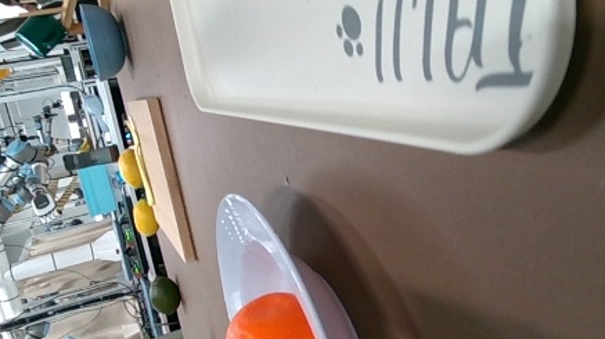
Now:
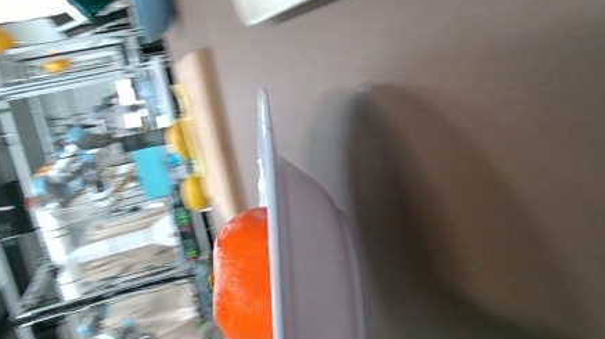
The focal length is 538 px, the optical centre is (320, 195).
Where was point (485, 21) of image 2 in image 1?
[350, 172]
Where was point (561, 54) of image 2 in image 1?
[386, 206]
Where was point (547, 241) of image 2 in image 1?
[388, 311]
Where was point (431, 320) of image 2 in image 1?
out of view
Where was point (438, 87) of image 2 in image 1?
[328, 200]
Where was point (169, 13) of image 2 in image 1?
[121, 58]
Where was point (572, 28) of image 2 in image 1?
[389, 195]
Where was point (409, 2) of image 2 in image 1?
[309, 140]
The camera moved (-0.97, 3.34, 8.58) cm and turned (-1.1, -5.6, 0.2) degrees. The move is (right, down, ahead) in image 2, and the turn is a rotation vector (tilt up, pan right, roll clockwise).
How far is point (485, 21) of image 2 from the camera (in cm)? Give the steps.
Same point in image 1: (350, 172)
Lens distortion: small
Corrected for the turn = (350, 172) rotated by (1.1, 5.6, -0.2) degrees = (403, 161)
Shift in y = 161 - 21 = 140 px
Pixels from centre = 161 - 195 = -34 px
Depth = (focal length * move down - pixels from centre * move ahead) / shift = (538 * 3.34 - (-34) * 8.58) / 140 = (1796.92 - (-291.72)) / 140 = 2088.64 / 140 = 14.9 cm
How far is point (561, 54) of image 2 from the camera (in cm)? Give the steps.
Same point in image 1: (386, 206)
Lens distortion: small
Corrected for the turn = (386, 206) rotated by (1.1, 5.6, -0.2) degrees = (440, 195)
Shift in y = 195 - 54 = 141 px
Pixels from centre = 195 - 195 = 0 px
Depth = (focal length * move down - pixels from centre * move ahead) / shift = (538 * 3.34 - 0 * 8.58) / 141 = (1796.92 - 0) / 141 = 1796.92 / 141 = 12.7 cm
